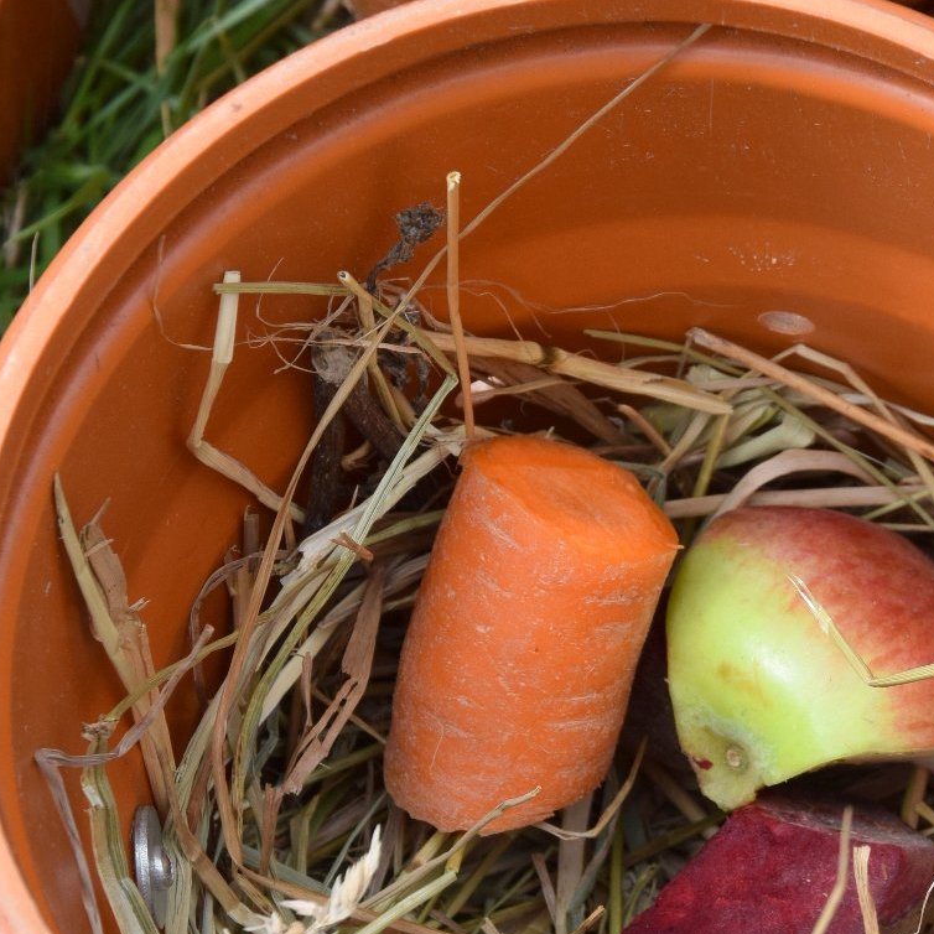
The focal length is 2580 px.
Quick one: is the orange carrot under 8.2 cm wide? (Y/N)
Y.
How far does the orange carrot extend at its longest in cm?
Around 6.1 cm.
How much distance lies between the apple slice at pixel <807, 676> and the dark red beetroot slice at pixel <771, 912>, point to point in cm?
Around 3.7 cm.
